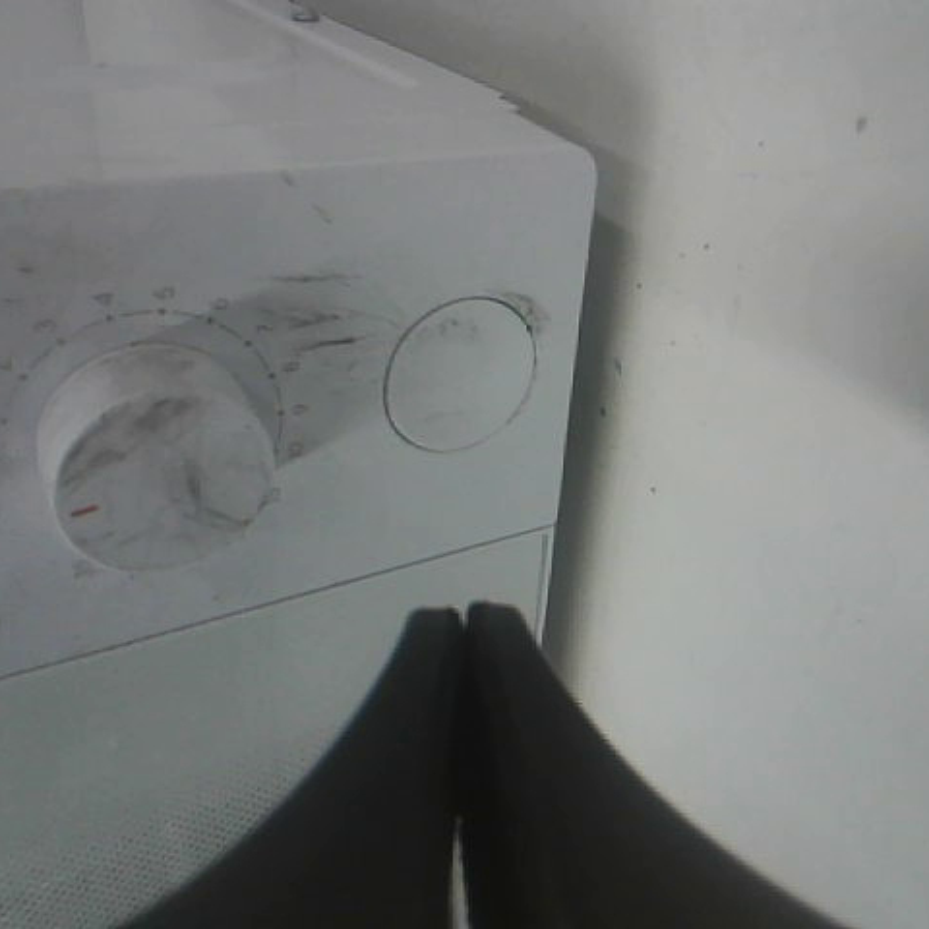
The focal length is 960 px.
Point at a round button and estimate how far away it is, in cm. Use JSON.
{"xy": [459, 374], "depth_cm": 20.0}
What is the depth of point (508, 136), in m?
0.193
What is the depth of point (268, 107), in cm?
19.9
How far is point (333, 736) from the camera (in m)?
0.235
